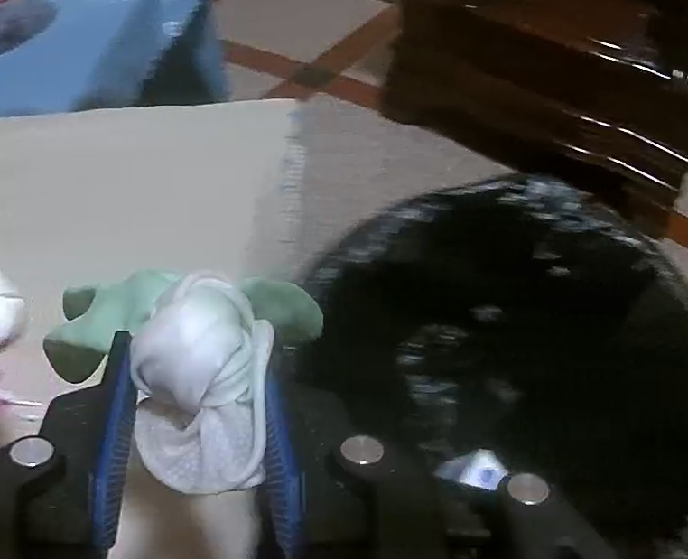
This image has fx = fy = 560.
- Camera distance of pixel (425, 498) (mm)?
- 75 millimetres
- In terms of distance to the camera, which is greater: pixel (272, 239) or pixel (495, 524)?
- pixel (272, 239)
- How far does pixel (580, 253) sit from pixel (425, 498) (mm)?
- 384 millimetres
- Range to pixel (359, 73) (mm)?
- 1571 millimetres
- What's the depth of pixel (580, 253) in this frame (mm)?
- 414 millimetres
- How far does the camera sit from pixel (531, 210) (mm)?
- 419 millimetres
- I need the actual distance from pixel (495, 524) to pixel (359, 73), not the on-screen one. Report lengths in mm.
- 1624 millimetres
